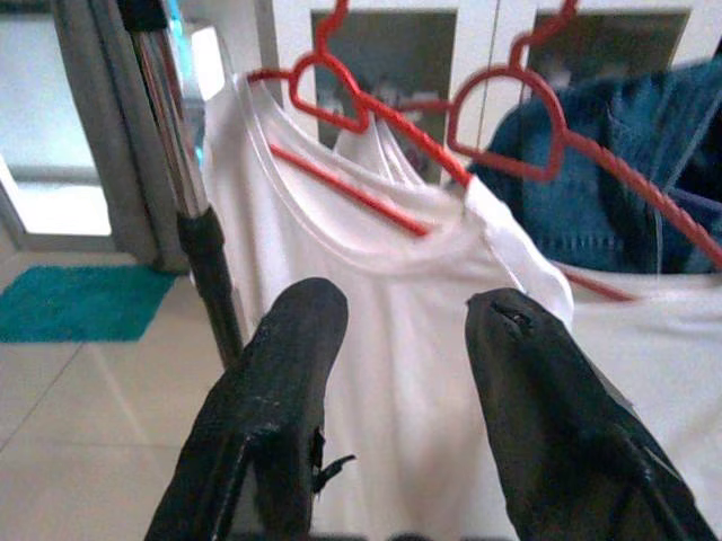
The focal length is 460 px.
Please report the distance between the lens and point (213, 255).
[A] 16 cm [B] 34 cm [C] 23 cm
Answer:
B
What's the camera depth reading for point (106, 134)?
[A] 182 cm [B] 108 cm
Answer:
B
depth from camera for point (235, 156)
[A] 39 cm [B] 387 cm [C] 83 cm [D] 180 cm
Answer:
A
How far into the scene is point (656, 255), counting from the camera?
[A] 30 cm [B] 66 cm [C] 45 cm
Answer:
A
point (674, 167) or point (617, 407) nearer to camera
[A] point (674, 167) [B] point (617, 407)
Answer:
B
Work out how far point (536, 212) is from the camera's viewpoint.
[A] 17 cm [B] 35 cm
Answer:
B
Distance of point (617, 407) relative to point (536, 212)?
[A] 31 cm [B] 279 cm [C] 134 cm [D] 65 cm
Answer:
A
